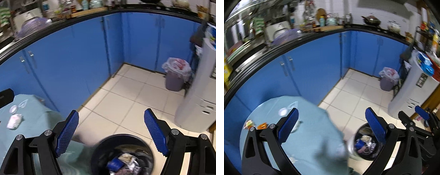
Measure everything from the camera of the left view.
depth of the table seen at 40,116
288 mm.
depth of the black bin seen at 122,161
447 mm.
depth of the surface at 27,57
469 mm.
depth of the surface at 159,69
1237 mm.
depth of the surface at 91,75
1007 mm.
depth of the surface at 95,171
331 mm.
